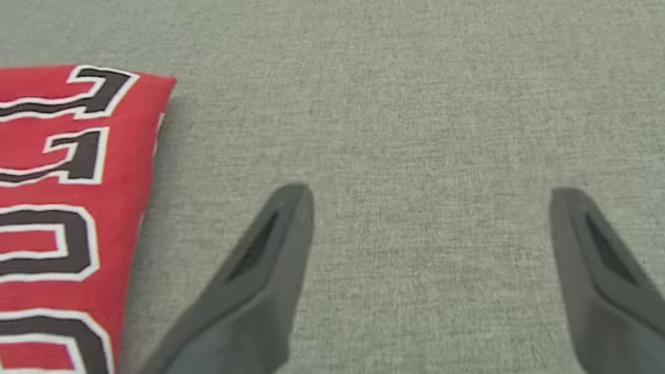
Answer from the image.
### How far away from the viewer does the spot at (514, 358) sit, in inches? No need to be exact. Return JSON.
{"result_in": 6}

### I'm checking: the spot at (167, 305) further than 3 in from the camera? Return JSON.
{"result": true}

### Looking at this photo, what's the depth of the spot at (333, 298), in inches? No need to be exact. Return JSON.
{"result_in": 7}

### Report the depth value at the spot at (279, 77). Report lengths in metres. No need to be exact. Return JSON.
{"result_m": 0.26}

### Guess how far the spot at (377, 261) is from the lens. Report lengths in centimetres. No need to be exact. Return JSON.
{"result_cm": 19}

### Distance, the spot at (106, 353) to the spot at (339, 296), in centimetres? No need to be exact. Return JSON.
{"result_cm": 6}

